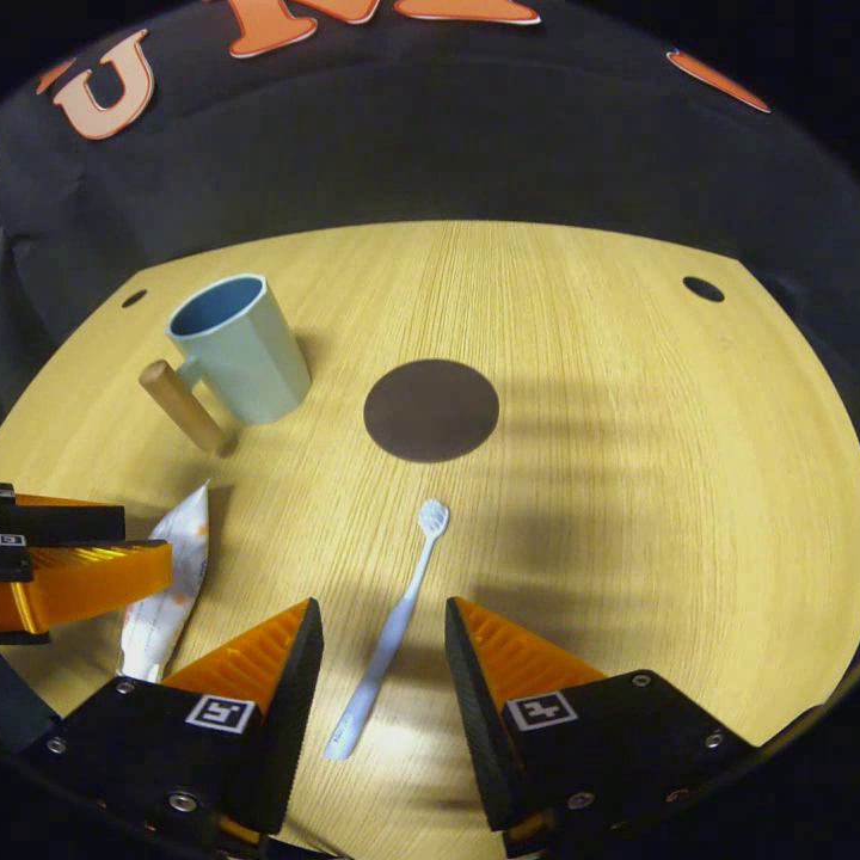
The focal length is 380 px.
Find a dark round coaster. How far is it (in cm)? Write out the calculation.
Pixel: (429, 407)
Endpoints: (364, 410), (498, 410)
Span in pixels = 498 − 364 = 134 px
Actual span ≈ 9.6 cm
Depth = focal length × actual span / span in pixels = 380 × 9.6 / 134 = 27.2 cm
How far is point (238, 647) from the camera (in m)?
0.105
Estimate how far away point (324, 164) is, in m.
0.382
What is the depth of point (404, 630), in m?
0.183
